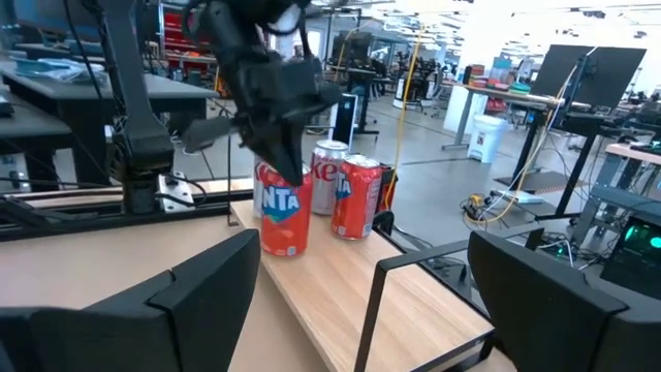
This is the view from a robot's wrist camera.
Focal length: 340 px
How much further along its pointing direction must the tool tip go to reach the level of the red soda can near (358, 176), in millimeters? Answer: 358 mm.
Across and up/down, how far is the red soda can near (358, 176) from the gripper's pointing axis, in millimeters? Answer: Right: 22 mm / down: 97 mm.
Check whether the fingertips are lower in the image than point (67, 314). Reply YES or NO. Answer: NO.
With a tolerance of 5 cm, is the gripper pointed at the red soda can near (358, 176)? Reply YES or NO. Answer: NO.
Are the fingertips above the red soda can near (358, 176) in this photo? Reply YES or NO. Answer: NO.
